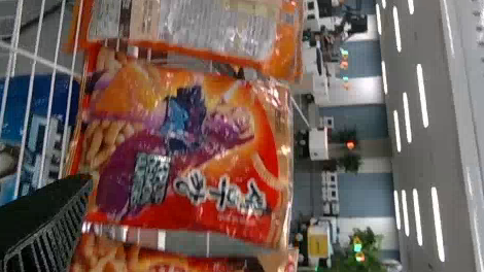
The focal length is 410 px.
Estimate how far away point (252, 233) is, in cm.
36.8
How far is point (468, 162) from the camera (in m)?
0.369
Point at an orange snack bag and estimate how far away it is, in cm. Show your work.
Position in the image: (186, 149)
Edges: (79, 132), (291, 162)
Size in pixels = sqrt((291 - 79)^2 + (162 - 132)^2) = 214 px
True size ≈ 19.9 cm
Depth = focal length * true size / size in pixels = 410 * 19.9 / 214 = 38.1 cm
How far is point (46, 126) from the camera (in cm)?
40.8
